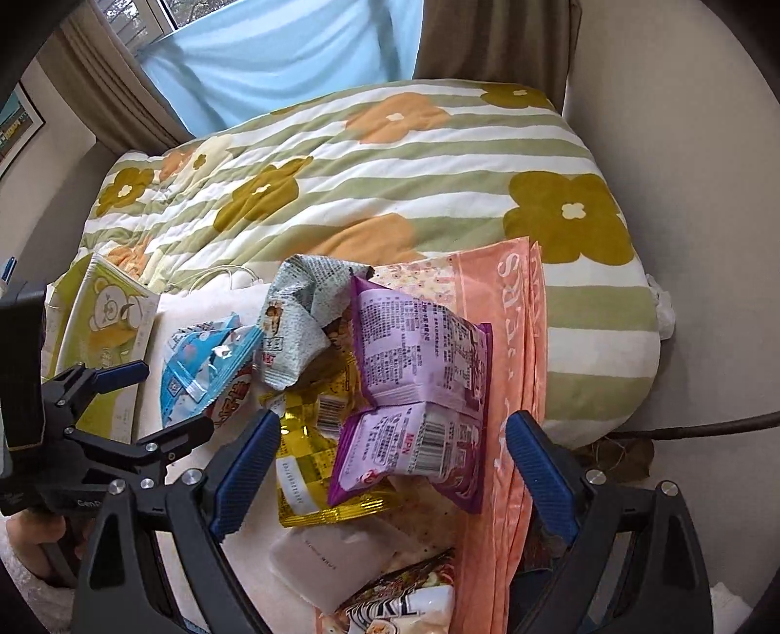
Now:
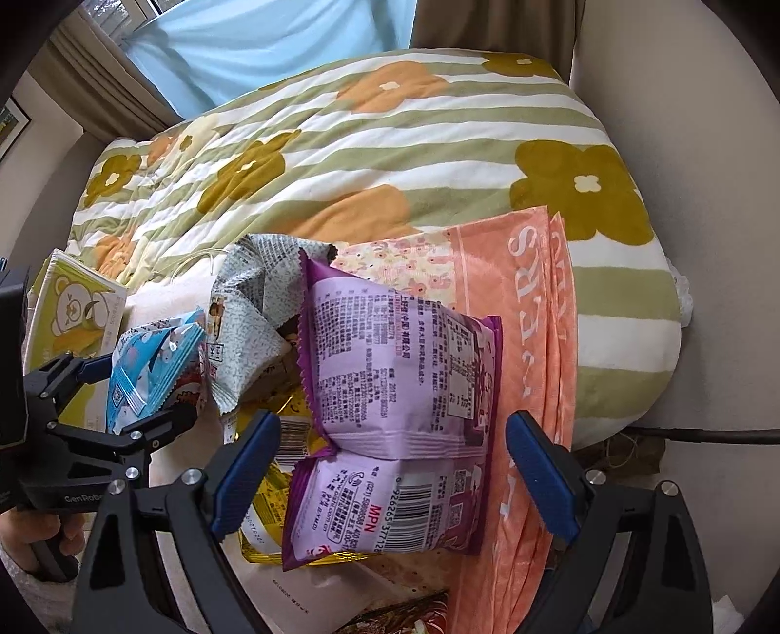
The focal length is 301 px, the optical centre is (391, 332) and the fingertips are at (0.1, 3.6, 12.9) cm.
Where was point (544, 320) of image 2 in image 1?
[523, 323]
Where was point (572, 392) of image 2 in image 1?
[543, 372]
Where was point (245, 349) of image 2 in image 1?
[302, 340]
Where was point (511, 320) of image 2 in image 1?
[499, 326]
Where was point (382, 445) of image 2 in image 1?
[414, 393]
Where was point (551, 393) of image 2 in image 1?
[528, 376]
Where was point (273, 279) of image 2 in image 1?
[323, 289]
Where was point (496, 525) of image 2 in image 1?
[492, 477]
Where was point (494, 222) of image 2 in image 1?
[487, 250]
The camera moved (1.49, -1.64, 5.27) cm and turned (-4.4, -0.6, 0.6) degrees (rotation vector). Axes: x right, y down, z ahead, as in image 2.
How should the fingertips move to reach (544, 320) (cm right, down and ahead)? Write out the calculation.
In image 1: (523, 323)
Lens distortion: small
With the camera's turn undone = (523, 323) rotated by (4.4, 0.6, -0.6) degrees = (527, 298)
Disparity in y = 298 - 320 = -22 px
Pixels from centre = 298 - 332 = -34 px
Depth = (focal length * move down - pixels from centre * move ahead) / disparity = (301 * (-1.64) - (-34) * 5.27) / (-22) = (-493.64 - (-179.18)) / (-22) = -314.46 / (-22) = 14.3 cm
Right of the camera: about 8.0 cm
Down from the camera: about -0.7 cm
From the fingertips = (right, down, depth) - fingertips = (8.0, -0.7, 14.3) - (0.1, 3.6, 12.9) = (7.9, -4.3, 1.4) cm
Would closing now pinch that exact spot? no
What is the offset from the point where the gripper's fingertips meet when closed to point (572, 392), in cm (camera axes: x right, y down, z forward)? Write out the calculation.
In image 1: (543, 372)
Lens distortion: significant, but it mostly cancels in the depth
With the camera's turn undone = (543, 372) rotated by (4.4, 0.6, -0.6) degrees = (546, 347)
Disparity in y = 347 - 392 = -45 px
Pixels from centre = 347 - 332 = 15 px
Depth = (focal length * move down - pixels from centre * move ahead) / disparity = (301 * (-1.64) - 15 * 5.27) / (-45) = (-493.64 - 79.05) / (-45) = -572.69 / (-45) = 12.7 cm
Right of the camera: about 8.9 cm
Down from the camera: about 3.0 cm
From the fingertips = (right, down, depth) - fingertips = (8.9, 3.0, 12.7) - (0.1, 3.6, 12.9) = (8.8, -0.6, -0.2) cm
Would closing now pinch that exact spot? no
